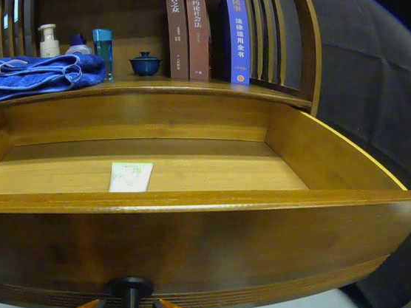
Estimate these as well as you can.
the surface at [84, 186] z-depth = 272 millimeters
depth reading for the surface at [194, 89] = 313 millimeters
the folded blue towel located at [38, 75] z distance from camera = 259 millimeters
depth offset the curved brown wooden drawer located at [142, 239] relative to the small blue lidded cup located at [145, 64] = -398 millimeters
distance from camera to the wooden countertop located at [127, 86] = 294 millimeters
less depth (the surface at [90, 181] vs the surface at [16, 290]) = The surface at [16, 290]
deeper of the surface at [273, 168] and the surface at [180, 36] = The surface at [180, 36]
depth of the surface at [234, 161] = 382 millimeters
